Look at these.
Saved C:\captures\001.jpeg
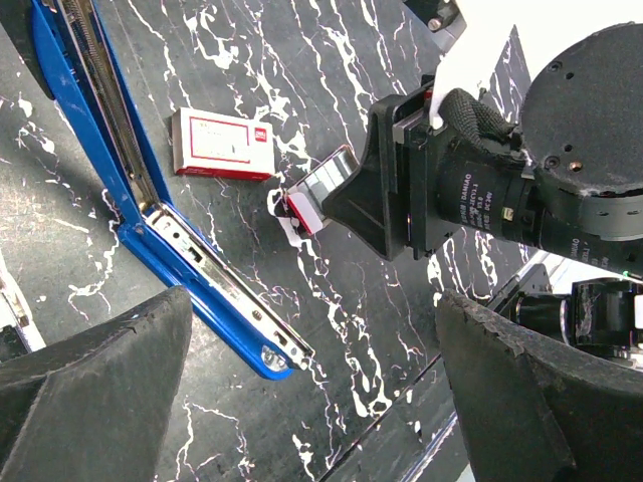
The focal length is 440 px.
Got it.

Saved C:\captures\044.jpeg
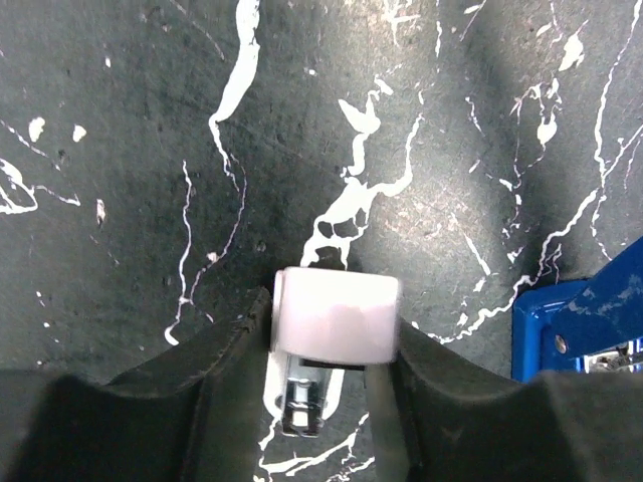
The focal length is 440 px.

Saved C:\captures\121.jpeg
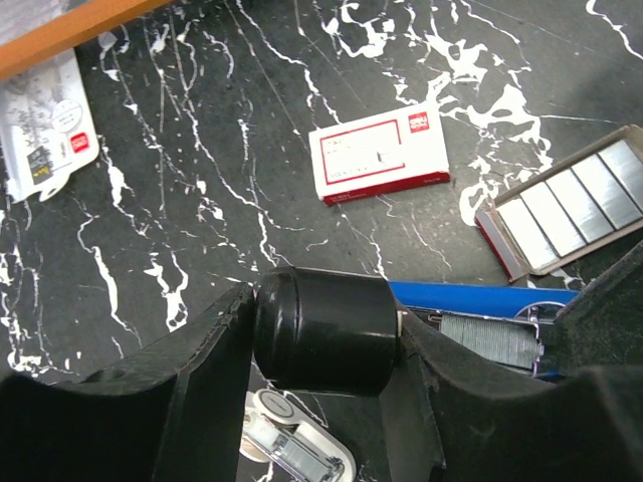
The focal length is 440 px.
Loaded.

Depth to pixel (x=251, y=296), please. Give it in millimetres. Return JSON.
{"result_mm": 135}
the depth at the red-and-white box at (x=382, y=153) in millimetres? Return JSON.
{"result_mm": 223}
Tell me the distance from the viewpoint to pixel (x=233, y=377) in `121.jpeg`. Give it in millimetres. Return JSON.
{"result_mm": 108}
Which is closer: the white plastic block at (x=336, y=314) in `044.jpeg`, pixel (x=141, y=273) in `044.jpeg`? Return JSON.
{"result": "white plastic block at (x=336, y=314) in `044.jpeg`"}
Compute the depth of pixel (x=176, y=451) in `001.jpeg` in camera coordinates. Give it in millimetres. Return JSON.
{"result_mm": 259}
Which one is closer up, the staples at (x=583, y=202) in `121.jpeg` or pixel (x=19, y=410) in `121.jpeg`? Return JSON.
{"result": "pixel (x=19, y=410) in `121.jpeg`"}
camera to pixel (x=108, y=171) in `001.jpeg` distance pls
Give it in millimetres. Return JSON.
{"result_mm": 203}
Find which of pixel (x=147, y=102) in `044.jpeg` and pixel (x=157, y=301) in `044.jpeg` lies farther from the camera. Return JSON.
{"result": "pixel (x=157, y=301) in `044.jpeg`"}
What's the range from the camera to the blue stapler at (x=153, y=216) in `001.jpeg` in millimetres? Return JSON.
{"result_mm": 238}
